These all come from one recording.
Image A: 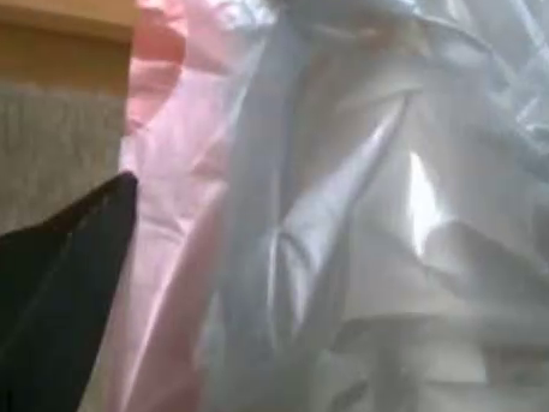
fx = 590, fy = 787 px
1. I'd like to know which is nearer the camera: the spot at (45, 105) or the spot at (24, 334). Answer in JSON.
{"estimate": "spot at (24, 334)"}
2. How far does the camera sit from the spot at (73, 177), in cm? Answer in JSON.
{"estimate_cm": 42.6}
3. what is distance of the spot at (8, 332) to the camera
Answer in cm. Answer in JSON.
{"estimate_cm": 8.6}
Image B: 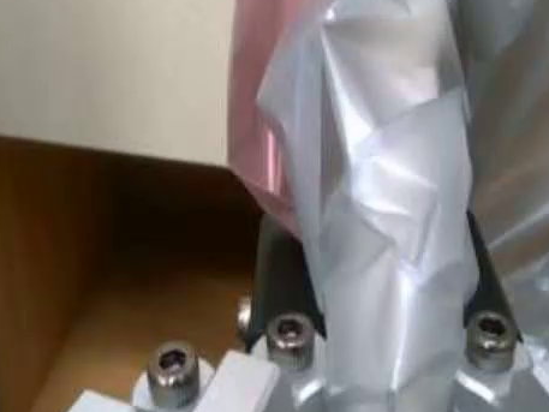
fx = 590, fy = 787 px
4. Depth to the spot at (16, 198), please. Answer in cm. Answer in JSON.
{"estimate_cm": 43.3}
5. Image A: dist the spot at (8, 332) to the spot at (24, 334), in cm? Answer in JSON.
{"estimate_cm": 0.3}
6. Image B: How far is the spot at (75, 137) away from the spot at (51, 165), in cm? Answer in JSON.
{"estimate_cm": 13.8}
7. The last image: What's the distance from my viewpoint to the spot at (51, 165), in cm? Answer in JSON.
{"estimate_cm": 49.0}
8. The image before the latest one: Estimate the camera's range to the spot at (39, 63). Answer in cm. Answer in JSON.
{"estimate_cm": 43.3}
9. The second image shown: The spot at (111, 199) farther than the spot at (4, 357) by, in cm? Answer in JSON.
{"estimate_cm": 19.8}
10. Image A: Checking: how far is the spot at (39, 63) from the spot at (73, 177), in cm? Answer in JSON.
{"estimate_cm": 6.9}
